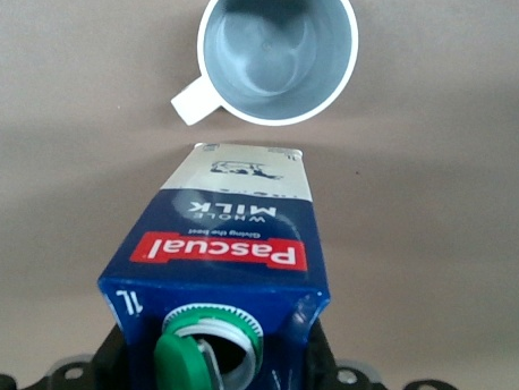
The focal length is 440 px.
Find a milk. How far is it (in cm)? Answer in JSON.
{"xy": [223, 260], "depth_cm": 13.6}
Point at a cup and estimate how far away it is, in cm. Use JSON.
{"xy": [278, 43], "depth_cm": 31.1}
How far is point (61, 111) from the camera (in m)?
0.323
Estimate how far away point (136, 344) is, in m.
0.129
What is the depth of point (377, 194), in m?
0.348
